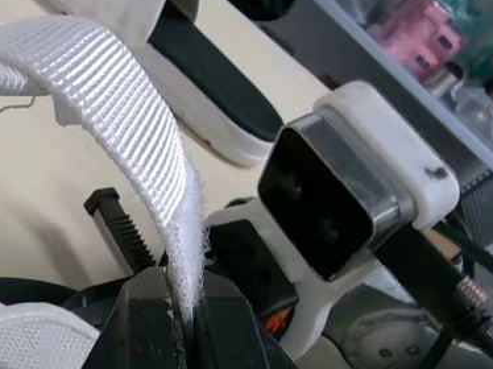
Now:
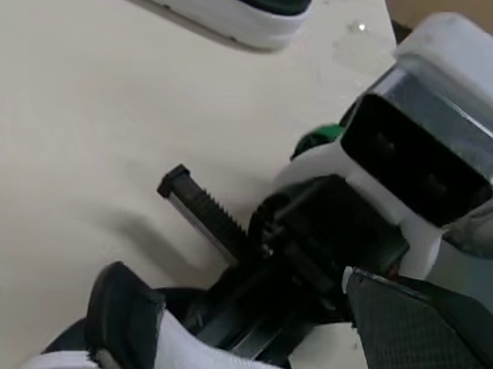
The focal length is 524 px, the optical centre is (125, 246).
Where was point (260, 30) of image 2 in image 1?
[232, 144]
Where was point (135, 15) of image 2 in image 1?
hidden
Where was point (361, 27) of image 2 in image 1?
hidden
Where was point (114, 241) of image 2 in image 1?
[29, 238]
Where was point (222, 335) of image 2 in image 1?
[89, 321]
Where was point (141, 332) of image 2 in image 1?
moved
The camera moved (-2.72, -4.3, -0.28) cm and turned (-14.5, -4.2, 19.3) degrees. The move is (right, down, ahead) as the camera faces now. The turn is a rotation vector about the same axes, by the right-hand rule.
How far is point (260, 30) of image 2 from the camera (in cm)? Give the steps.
In image 1: (232, 144)
Lens distortion: small
With the camera's turn undone = (232, 144) rotated by (14.5, 4.2, -19.3) degrees = (216, -46)
Shift in y = -46 − 30 = -76 px
Pixels from centre = -46 − 246 = -292 px
Depth = (focal length × move down − pixels from centre × move ahead) / shift = (524 × (-4.3) − (-292) × (-0.28)) / (-76) = (-2253.2 − 81.76) / (-76) = -2334.96 / (-76) = 30.7 cm
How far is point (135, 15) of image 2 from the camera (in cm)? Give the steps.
In image 1: hidden, so can't triangulate
Depth by eye ≈ 30.1 cm
